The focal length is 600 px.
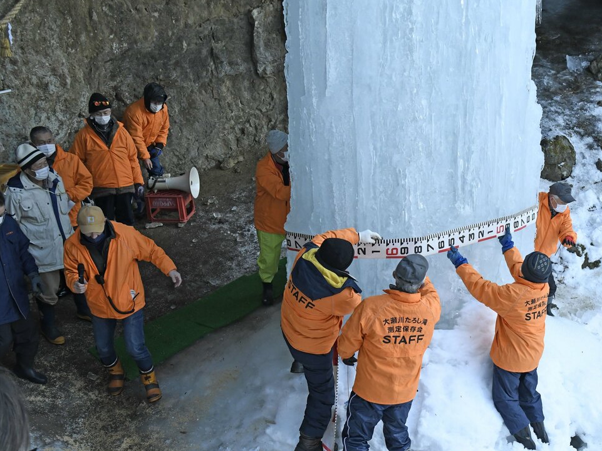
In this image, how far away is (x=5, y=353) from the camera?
15.0 ft

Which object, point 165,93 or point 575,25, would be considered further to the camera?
point 575,25

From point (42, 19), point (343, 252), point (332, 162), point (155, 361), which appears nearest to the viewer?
point (343, 252)

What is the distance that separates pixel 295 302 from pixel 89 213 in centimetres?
144

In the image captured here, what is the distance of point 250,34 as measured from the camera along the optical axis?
8.22 metres

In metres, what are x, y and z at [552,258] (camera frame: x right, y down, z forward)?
(2.41, 0.32, 5.75)

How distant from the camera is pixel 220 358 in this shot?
4697mm

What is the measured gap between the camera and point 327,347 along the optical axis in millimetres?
3537

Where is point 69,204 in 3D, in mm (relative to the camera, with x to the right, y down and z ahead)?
(-1894, -175, 4992)

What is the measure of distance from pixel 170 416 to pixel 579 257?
4097 mm

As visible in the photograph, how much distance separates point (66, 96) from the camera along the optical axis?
6695 mm

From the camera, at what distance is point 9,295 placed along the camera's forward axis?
13.6 ft

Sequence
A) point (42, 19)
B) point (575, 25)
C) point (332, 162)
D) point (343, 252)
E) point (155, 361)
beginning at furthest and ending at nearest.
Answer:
1. point (575, 25)
2. point (42, 19)
3. point (155, 361)
4. point (332, 162)
5. point (343, 252)

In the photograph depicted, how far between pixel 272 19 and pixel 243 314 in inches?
188

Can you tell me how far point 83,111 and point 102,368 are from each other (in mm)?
3407

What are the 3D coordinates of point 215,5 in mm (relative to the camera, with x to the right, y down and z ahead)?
(-1111, -2847, 7826)

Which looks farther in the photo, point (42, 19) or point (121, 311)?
point (42, 19)

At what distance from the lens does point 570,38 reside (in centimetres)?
901

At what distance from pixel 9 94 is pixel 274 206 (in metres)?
3.29

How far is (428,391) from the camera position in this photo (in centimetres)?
369

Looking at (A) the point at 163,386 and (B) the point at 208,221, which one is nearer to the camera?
(A) the point at 163,386

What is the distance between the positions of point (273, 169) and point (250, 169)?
12.4 ft

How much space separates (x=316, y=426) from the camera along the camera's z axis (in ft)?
11.9
